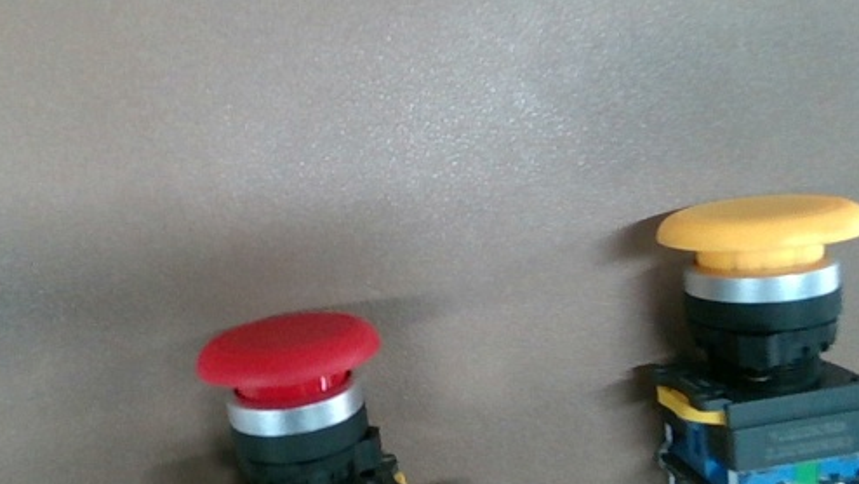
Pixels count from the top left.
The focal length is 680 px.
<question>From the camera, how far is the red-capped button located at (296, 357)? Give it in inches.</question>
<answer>5.3 inches</answer>
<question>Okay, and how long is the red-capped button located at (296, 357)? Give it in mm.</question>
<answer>35 millimeters</answer>
